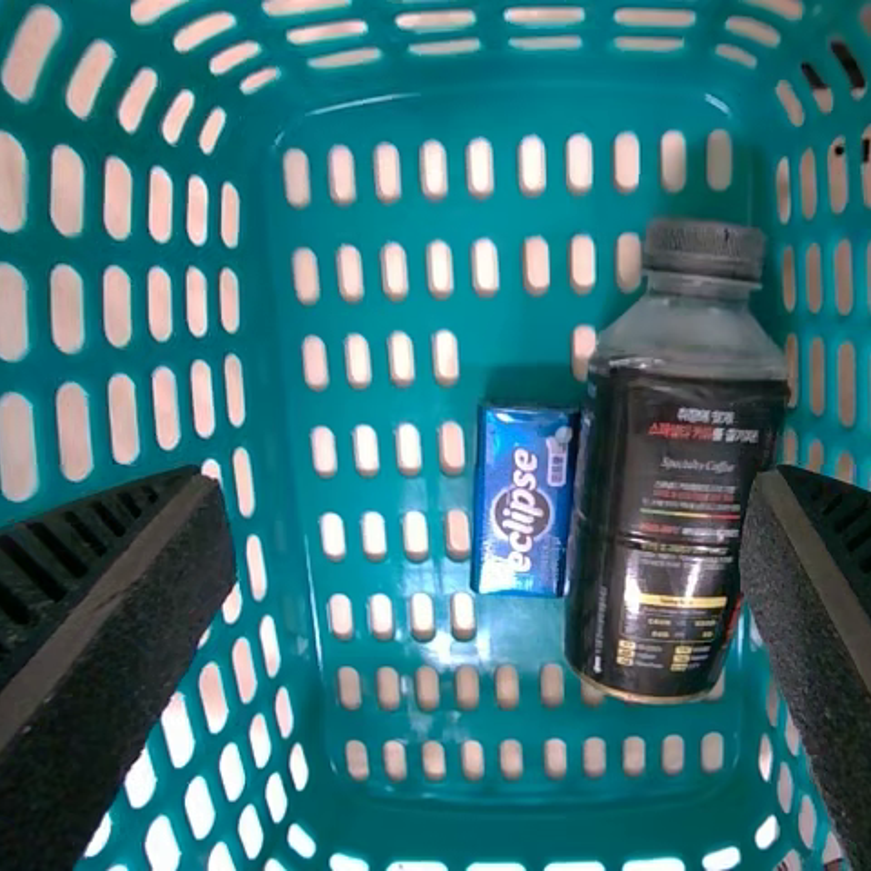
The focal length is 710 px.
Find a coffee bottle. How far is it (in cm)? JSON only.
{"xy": [674, 527], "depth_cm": 22.8}
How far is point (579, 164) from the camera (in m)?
0.27
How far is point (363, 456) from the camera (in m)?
0.30
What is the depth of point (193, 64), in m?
0.21
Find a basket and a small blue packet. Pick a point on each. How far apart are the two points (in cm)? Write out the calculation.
Basket: at (503, 100), depth ≈ 26.7 cm
Small blue packet: at (523, 499), depth ≈ 27.3 cm
Offset in the image plane ≈ 15.2 cm
Depth offset = 27.3 − 26.7 = 0.6 cm
Total distance = √(offset in the image plane² + depth offset²) = √(15.2² + 0.6²) = 15.2 cm
